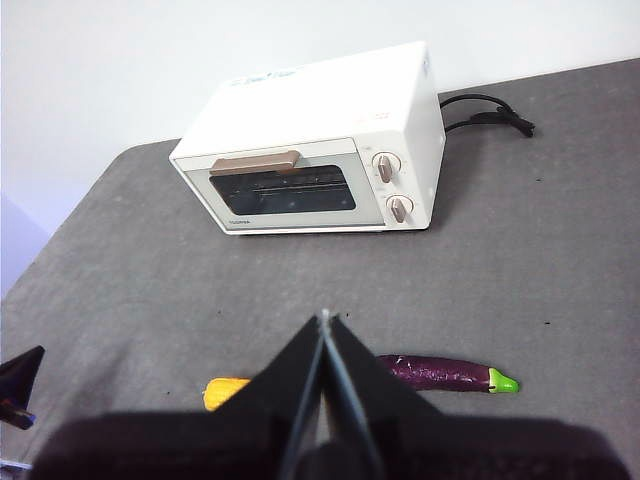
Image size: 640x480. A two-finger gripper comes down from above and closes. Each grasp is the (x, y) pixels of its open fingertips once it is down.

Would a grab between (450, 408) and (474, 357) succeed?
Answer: Yes

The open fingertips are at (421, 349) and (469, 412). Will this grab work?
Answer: Yes

